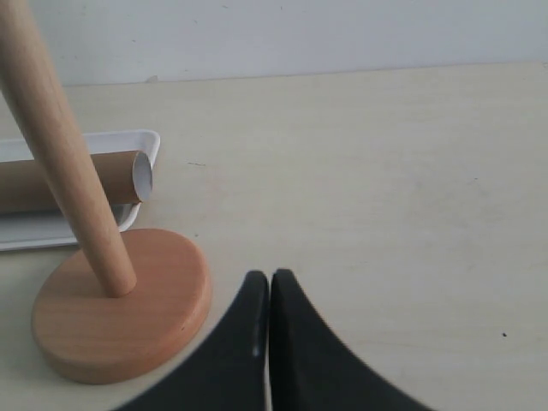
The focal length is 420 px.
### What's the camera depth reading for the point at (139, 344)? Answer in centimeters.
27.5 cm

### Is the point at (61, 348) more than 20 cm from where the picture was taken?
Yes

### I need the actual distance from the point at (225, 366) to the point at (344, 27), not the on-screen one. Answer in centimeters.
60.6 cm

